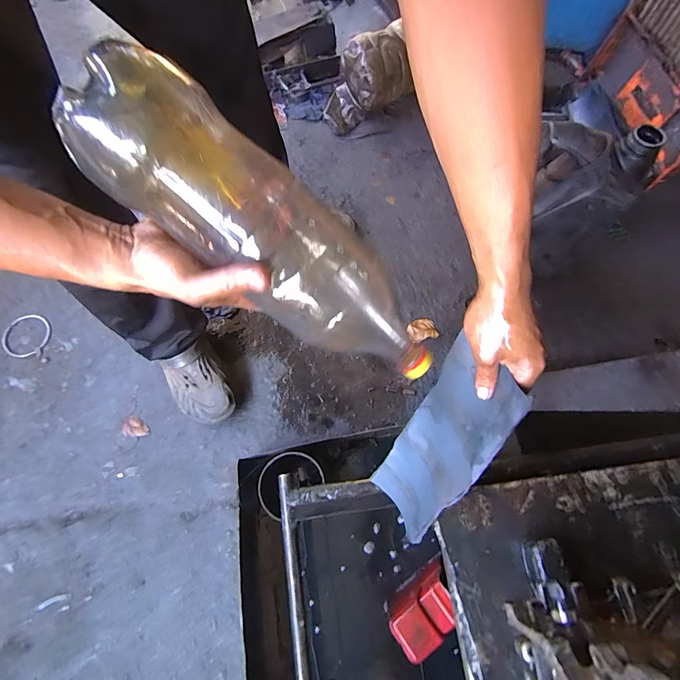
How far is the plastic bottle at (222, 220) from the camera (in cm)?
32.6
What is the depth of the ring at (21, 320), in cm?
84.9
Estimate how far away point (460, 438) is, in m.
0.448
